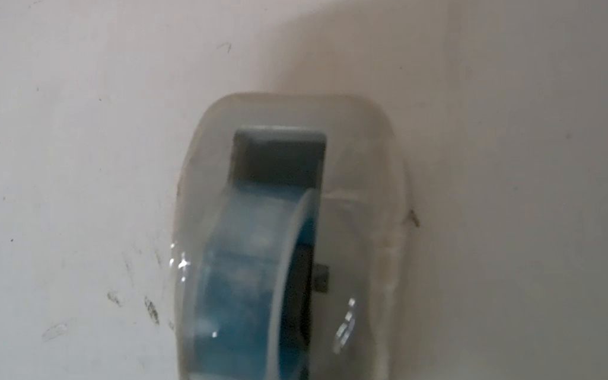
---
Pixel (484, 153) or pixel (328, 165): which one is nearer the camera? Pixel (328, 165)
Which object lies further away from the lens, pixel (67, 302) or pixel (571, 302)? Pixel (67, 302)
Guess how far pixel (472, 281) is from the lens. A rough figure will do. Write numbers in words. Thirteen centimetres
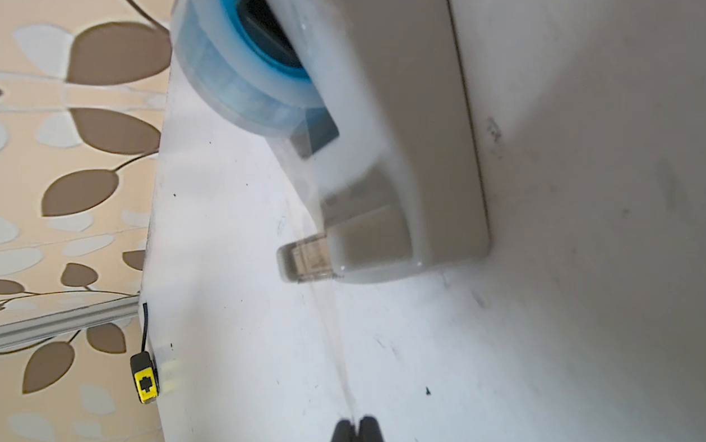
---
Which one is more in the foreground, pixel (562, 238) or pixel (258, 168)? Pixel (562, 238)
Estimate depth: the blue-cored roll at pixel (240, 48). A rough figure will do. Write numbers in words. Nine centimetres
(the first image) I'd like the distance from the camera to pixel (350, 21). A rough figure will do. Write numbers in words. Fifteen centimetres
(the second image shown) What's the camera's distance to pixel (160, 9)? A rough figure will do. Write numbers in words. Thirty-four centimetres
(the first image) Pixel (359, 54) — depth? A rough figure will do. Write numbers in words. Fifteen centimetres
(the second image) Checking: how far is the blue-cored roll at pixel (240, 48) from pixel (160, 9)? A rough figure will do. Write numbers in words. Thirty-two centimetres
